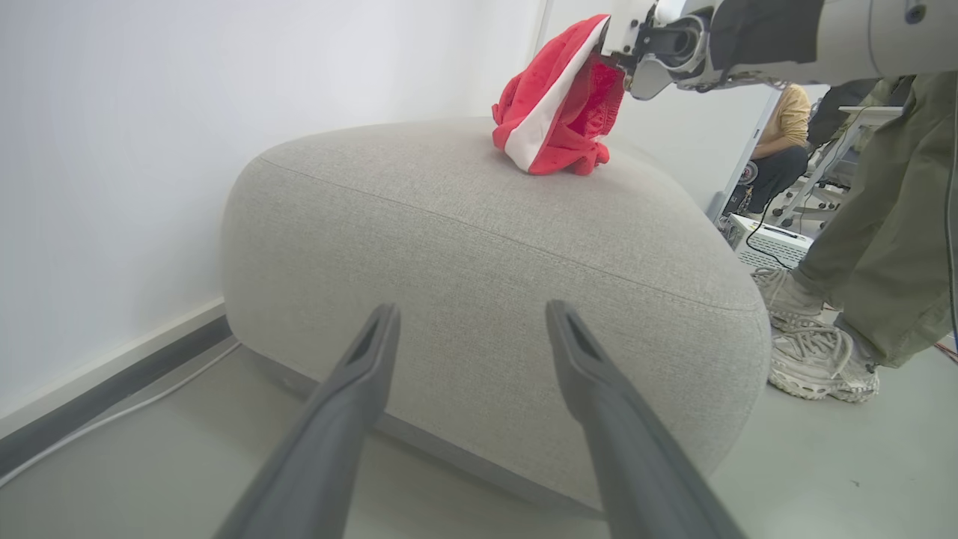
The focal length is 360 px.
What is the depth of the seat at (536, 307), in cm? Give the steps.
Actual size ≈ 51.7 cm
Endpoints: (232, 186), (756, 396)
Size in the image = sqrt((756 - 232)^2 + (396 - 186)^2) = 565 px
Depth = focal length * actual size / size in the image = 360 * 51.7 / 565 = 32.9 cm
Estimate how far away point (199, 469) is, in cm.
39.5
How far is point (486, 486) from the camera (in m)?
0.458
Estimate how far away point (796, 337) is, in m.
0.777
